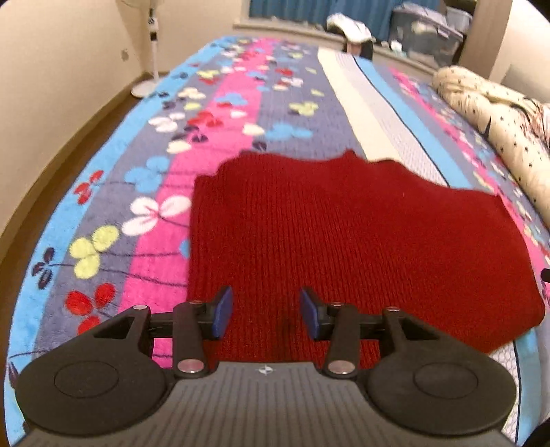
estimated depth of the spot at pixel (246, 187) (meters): 0.267
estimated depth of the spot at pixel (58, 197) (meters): 0.924
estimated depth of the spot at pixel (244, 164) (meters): 0.284
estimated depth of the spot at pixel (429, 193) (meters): 0.332
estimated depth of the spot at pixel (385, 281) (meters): 0.220
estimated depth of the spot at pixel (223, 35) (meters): 1.503
